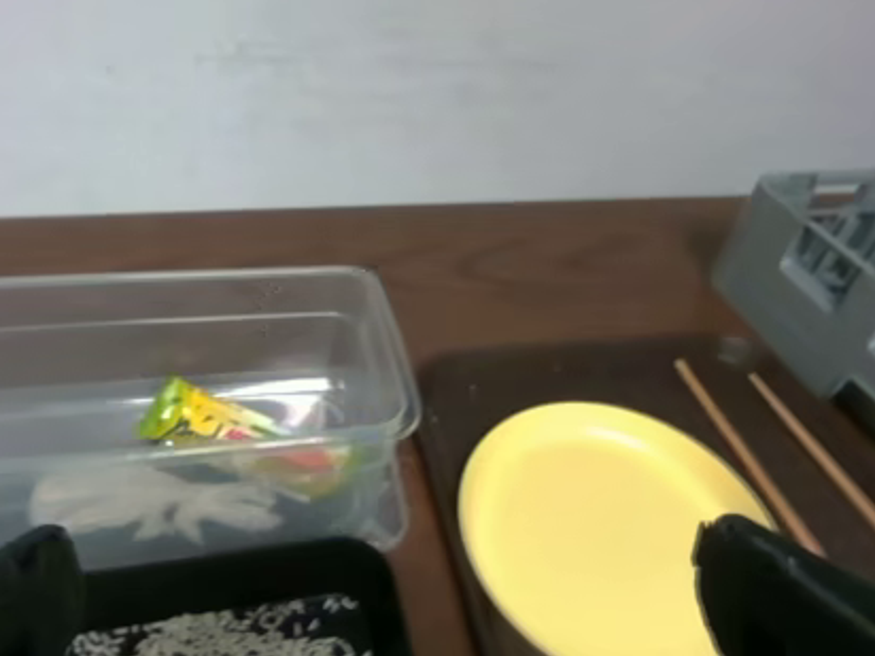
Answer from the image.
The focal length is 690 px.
(1) How big is the gap between the gripper tips and the round yellow-green plate at (593,489)? [centimeters]
Solution: 36.4
